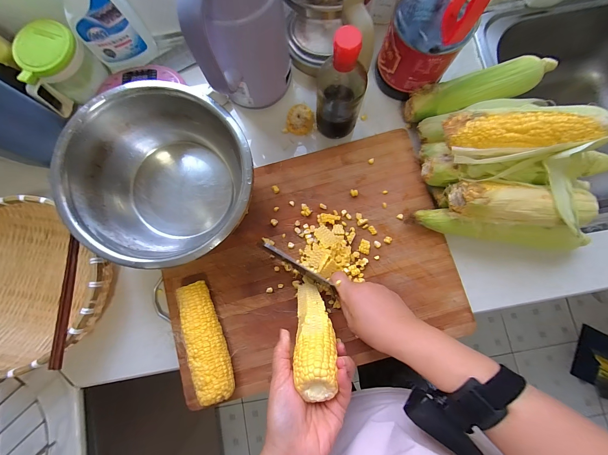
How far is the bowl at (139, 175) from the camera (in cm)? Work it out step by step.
Endpoints: (49, 174), (253, 174)
Physical span ≈ 29.6 cm
Apparent span = 253 − 49 = 204 px
Focal length ≈ 260 px
Distance from the camera = focal length × physical span / apparent span = 260 × 29.6 / 204 = 37.7 cm
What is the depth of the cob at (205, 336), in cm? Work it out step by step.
Endpoints: (189, 284), (220, 403)
Physical span ≈ 18.2 cm
Apparent span = √((220 − 189)² + (403 − 284)²) = 123 px
Distance from the camera = focal length × physical span / apparent span = 260 × 18.2 / 123 = 38.5 cm
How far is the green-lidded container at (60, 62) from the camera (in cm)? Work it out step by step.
Endpoints: (19, 30), (87, 101)
Physical span ≈ 16.6 cm
Apparent span = √((87 − 19)² + (101 − 30)²) = 98 px
Distance from the camera = focal length × physical span / apparent span = 260 × 16.6 / 98 = 44.0 cm
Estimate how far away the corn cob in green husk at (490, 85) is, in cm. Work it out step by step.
Endpoints: (403, 113), (558, 64)
Physical span ≈ 26.3 cm
Apparent span = √((558 − 403)² + (113 − 64)²) = 163 px
Distance from the camera = focal length × physical span / apparent span = 260 × 26.3 / 163 = 42.0 cm
